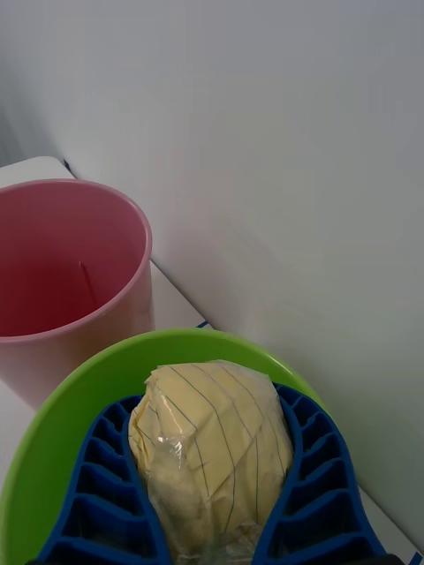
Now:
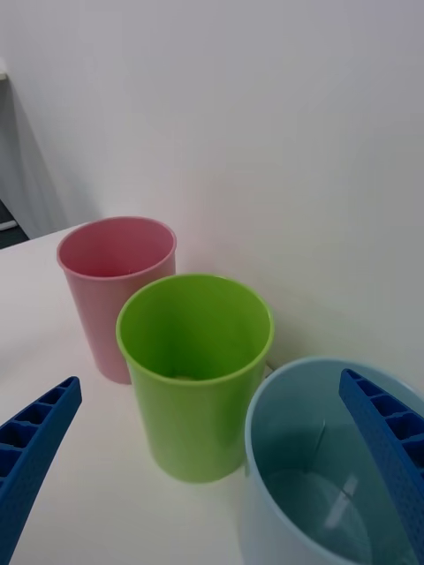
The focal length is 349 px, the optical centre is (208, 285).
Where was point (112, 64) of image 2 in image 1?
out of view
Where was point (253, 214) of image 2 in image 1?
[292, 192]
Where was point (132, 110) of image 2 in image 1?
out of view
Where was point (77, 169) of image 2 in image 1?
[18, 76]
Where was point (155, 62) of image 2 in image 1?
out of view
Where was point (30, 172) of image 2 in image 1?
out of view
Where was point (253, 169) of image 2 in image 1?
[309, 102]
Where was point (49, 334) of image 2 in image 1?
out of view
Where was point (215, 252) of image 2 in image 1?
[215, 234]
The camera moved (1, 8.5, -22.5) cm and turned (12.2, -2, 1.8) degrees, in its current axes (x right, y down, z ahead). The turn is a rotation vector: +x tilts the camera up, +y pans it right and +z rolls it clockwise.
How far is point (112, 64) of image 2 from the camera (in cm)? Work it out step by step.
In image 1: out of view, so can't triangulate
Estimated depth ≈ 64.9 cm
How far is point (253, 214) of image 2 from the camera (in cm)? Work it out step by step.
In image 1: (292, 192)
Lens distortion: small
With the camera's turn undone = (292, 192) rotated by (-12.2, 2, -1.8) degrees = (300, 265)
Parallax in y = 265 - 214 = 51 px
Pixels from centre = 265 - 285 = -20 px
Depth = (focal length × move down - pixels from centre × move ahead) / parallax = (349 × 8.5 - (-20) × (-22.5)) / 51 = (2966.5 - 450) / 51 = 2516.5 / 51 = 49.3 cm
